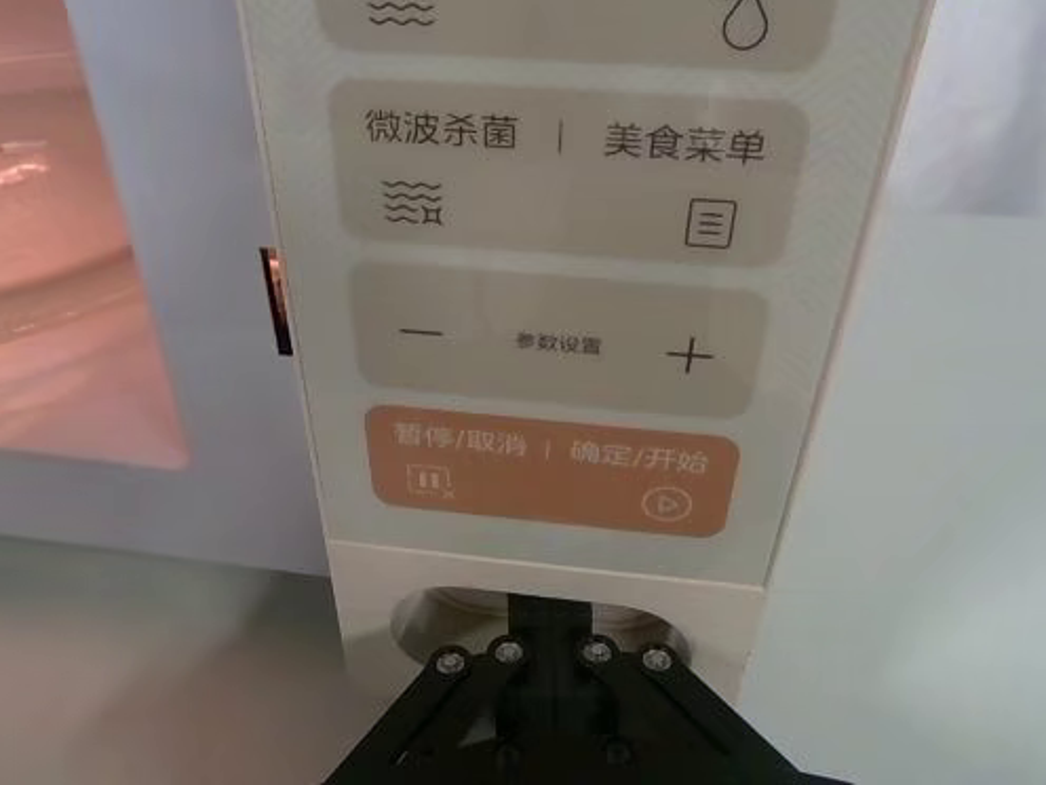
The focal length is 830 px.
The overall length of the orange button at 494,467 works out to 0.06m.
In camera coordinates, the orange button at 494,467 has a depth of 0.13m.
